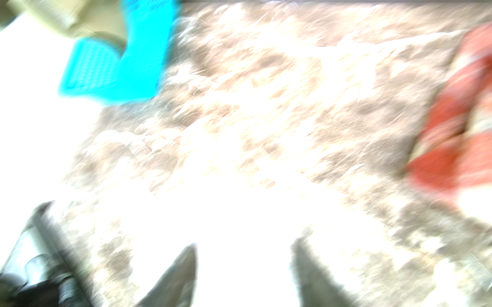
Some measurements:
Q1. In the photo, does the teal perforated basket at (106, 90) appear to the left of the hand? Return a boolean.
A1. true

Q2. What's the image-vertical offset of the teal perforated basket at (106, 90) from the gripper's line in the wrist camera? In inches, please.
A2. 1.4 up

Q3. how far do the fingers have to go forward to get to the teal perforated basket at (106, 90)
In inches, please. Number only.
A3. 12.3

